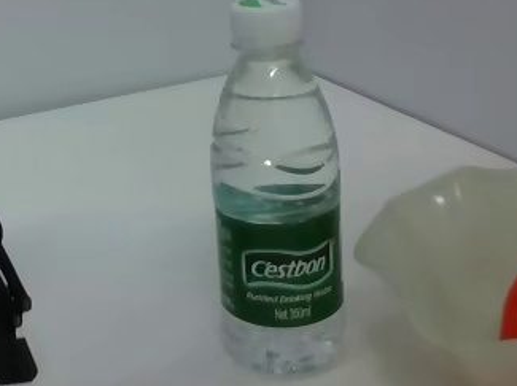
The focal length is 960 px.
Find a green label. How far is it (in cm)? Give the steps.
Pixel: (279, 267)
Opposite edges: (221, 271), (339, 266)
Size in the image = sqrt((339 - 221)^2 + (271 - 266)^2) = 118 px
True size: about 5.5 cm
Depth = focal length * true size / size in the image = 960 * 5.5 / 118 = 44.7 cm
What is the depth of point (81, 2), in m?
0.897
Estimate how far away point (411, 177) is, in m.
0.677
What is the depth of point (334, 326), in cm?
46.2
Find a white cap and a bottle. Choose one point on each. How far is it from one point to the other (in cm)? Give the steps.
White cap: at (264, 21), depth: about 42.1 cm
Bottle: at (275, 145), depth: about 43.3 cm
Gap in the image plane: about 5.5 cm
Depth gap = 43.3 - 42.1 = 1.2 cm
Distance = sqrt(gap in the image plane^2 + depth gap^2) = sqrt(5.5^2 + 1.2^2) = 5.6 cm
